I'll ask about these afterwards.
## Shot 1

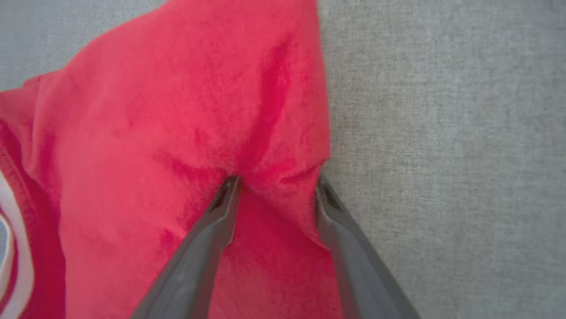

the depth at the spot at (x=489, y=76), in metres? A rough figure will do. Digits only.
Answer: 0.08
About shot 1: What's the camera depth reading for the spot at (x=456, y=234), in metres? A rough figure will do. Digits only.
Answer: 0.08
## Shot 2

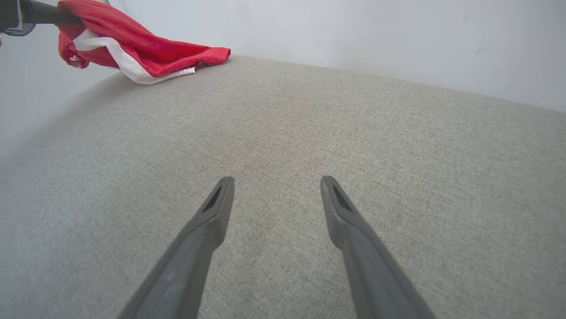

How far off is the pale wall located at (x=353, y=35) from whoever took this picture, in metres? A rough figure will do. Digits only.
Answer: 0.39
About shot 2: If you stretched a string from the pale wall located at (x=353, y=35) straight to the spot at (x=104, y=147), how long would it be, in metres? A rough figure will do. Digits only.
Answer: 0.41
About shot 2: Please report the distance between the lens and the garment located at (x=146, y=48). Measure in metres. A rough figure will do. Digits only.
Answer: 0.31
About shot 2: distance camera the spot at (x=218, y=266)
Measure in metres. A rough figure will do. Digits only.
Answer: 0.12
